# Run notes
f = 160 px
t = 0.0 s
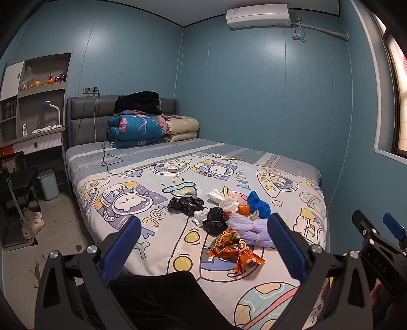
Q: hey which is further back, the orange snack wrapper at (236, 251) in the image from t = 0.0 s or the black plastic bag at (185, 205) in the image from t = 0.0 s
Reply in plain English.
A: The black plastic bag is farther.
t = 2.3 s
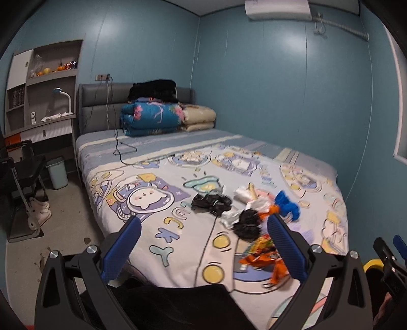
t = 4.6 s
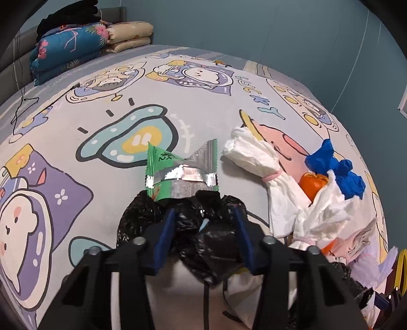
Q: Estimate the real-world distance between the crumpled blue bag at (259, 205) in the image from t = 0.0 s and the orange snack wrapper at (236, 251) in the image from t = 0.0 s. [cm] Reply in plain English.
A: 24.5 cm
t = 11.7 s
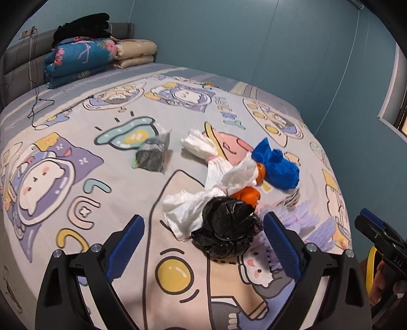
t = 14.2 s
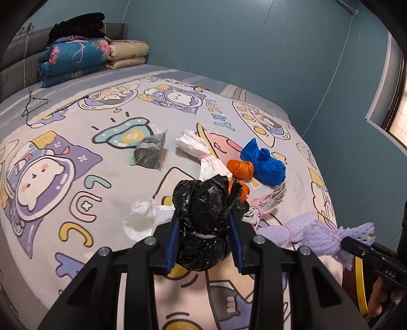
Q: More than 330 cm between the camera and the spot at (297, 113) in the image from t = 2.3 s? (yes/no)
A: no
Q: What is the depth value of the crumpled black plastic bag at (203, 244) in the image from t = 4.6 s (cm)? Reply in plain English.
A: The crumpled black plastic bag at (203, 244) in the image from t = 4.6 s sits about 10.1 cm away.
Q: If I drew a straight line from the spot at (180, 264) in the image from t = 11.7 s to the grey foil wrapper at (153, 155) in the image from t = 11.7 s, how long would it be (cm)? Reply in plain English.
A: Best guess: 17.8 cm.
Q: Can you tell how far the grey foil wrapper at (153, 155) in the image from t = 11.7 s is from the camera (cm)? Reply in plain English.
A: The camera is 25.4 cm from the grey foil wrapper at (153, 155) in the image from t = 11.7 s.
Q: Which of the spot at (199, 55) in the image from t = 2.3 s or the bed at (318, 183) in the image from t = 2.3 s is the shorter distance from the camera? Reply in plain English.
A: The bed at (318, 183) in the image from t = 2.3 s, it seems.
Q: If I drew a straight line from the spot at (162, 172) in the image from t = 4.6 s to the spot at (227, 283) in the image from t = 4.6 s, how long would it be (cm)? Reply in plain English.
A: Roughly 10.8 cm in a straight line.
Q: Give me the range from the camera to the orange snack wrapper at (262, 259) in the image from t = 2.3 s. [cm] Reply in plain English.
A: Maybe 28.2 cm.
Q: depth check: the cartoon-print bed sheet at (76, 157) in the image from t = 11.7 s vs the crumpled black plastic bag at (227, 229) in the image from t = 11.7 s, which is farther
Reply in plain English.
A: Looks like the cartoon-print bed sheet.
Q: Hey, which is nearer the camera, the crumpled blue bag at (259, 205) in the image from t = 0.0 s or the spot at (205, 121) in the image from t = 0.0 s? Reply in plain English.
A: That would be the crumpled blue bag at (259, 205) in the image from t = 0.0 s.
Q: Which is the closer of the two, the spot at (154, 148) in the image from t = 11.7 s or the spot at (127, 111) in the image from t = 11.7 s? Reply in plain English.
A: That would be the spot at (154, 148) in the image from t = 11.7 s.
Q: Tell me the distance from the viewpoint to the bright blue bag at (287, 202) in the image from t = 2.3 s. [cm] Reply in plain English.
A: Close to 47.2 cm.
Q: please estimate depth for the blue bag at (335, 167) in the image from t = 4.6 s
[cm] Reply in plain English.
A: It's 17.6 cm away.
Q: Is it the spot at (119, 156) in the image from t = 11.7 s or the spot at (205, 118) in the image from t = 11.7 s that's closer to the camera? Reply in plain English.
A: The spot at (119, 156) in the image from t = 11.7 s is closest.
